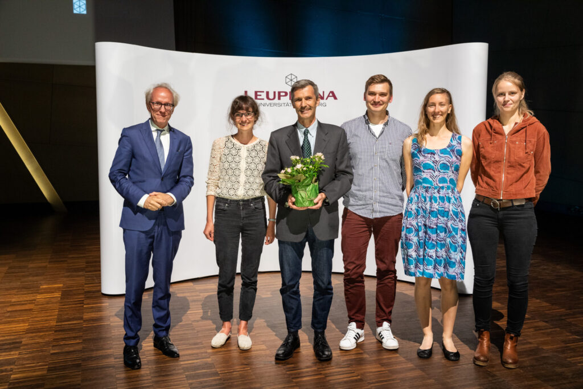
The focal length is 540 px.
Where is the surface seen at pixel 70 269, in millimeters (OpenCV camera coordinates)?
(-2488, 841, 6070)

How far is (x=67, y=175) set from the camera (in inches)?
457

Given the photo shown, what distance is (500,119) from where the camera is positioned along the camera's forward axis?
326cm

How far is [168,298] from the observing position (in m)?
3.52

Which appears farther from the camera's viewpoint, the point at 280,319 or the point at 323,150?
the point at 280,319

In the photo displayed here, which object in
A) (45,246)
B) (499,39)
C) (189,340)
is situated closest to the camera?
(189,340)

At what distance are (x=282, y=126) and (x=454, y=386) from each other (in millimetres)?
3230

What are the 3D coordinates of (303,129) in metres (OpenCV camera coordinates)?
(0.07, -0.41, 3.37)

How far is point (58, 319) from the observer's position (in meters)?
4.32

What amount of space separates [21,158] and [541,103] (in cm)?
988

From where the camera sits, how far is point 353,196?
11.7ft

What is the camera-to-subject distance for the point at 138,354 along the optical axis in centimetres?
338

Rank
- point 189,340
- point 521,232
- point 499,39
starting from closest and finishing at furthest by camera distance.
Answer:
point 521,232
point 189,340
point 499,39

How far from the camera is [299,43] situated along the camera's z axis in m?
9.72

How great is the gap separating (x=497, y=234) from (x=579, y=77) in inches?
289

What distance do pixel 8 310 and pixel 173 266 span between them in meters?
1.47

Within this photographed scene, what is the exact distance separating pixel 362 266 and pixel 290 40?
6871mm

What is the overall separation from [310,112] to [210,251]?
2691mm

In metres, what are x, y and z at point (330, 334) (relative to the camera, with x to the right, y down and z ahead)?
(0.28, 1.02, 3.90)

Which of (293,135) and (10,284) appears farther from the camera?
(10,284)

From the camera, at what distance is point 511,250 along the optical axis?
3.20m

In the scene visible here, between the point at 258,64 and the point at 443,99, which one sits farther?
the point at 258,64

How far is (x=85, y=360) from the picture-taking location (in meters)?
3.48
